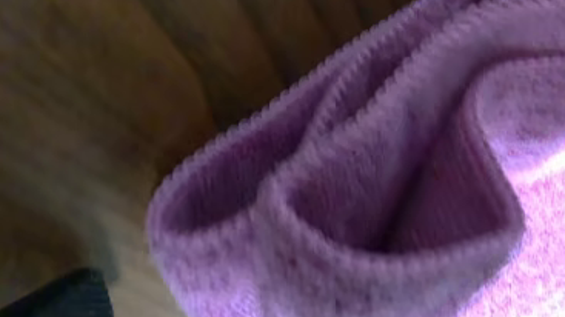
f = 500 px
Does the spot at [157, 97] fall at a range of less than 7 inches from the camera? Yes or no?
Answer: Yes.
i need the depth for the spot at [57, 80]
Answer: 3.4 inches.
Could you estimate how far the spot at [176, 56] is from the camera?
Answer: 3.7 inches.
How far does the spot at [176, 56] sit from the spot at [57, 80]?
Answer: 0.8 inches.
How far does the spot at [488, 271] lie from the point of view of this shot?
Answer: 3.5 inches.
I'm wondering how far the spot at [157, 97] is from the spot at [413, 93].
Answer: 1.9 inches.
From where this photo was taken, how far away is the spot at [470, 283]?
Answer: 3.5 inches.
How far into the scene is the spot at [413, 93], counting from the camera?
Answer: 3.7 inches.
